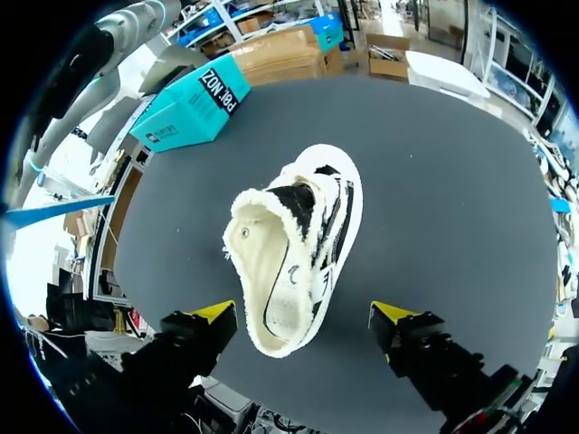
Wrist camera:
How far off is point (188,163) from whoever took this picture, in cm? -> 38.6 cm
Which of point (288,372) or the white canvas sneaker at (294,249) is the shorter distance from the camera? -> the white canvas sneaker at (294,249)
Need depth of point (248,317) from the camera. I need it in cm. -> 18.4 cm
